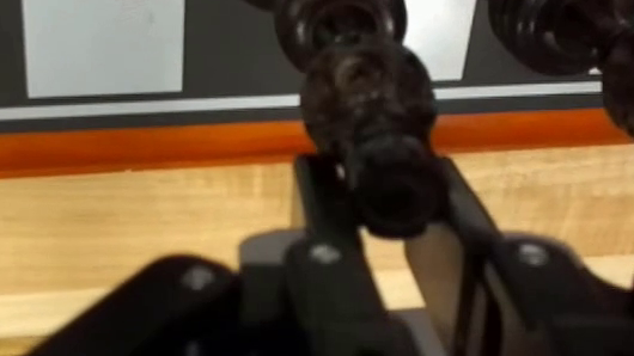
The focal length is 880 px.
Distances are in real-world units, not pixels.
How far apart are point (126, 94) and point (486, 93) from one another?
0.102 m

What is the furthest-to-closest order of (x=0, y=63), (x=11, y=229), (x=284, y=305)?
(x=11, y=229), (x=0, y=63), (x=284, y=305)

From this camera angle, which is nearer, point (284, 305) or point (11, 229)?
point (284, 305)

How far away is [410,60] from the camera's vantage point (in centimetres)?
16.8

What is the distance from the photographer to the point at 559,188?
0.304 metres

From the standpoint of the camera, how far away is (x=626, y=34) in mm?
206

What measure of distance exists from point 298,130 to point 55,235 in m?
0.082

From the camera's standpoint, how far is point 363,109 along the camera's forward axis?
157 millimetres

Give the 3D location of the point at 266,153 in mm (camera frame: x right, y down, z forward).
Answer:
(-15, -7, 253)

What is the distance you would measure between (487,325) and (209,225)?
0.155m

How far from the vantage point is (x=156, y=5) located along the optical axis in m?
0.214

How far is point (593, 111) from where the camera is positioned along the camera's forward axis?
27.6 centimetres

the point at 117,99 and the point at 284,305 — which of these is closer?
the point at 284,305

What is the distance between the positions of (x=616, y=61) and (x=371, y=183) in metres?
0.084

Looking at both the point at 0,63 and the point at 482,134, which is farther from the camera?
the point at 482,134

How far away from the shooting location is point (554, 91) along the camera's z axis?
261 millimetres

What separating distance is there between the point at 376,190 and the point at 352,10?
0.184ft

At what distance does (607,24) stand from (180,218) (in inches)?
5.22

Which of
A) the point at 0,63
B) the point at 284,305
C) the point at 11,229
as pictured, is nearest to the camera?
the point at 284,305

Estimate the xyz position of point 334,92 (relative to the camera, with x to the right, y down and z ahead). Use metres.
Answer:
(0.003, -0.016, 0.163)

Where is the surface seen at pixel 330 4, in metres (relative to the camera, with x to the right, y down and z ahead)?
(0.003, -0.038, 0.189)

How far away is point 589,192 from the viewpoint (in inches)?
12.15

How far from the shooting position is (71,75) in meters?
0.217
